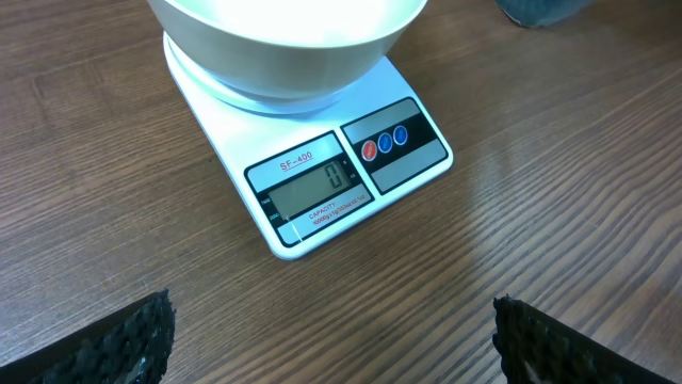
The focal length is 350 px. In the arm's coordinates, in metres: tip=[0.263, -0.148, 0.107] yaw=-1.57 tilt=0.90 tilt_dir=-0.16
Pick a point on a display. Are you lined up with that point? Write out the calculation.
Display: at (323, 181)
Going straight down, the gripper lands at: (298, 333)
Gap right in the image ≈ 0.008 m
Gap up in the image ≈ 0.090 m
Image right, in the arm's axes = (cos(yaw), sin(yaw)) = (cos(-1.57), sin(-1.57)) = (0.001, -1.000)
Image up, in the arm's axes = (-sin(yaw), cos(yaw)) = (1.000, 0.001)
Move = gap right · image right + gap up · image up = 0.008 · (0.001, -1.000) + 0.090 · (1.000, 0.001) = (0.090, -0.008) m
New position = tip + move = (0.263, -0.148) + (0.090, -0.008) = (0.353, -0.156) m
Length of the move = √(0.090² + (-0.008)²) = 0.090 m
Lined up (within 0.02 m)? 0.090 ≥ 0.02, so no
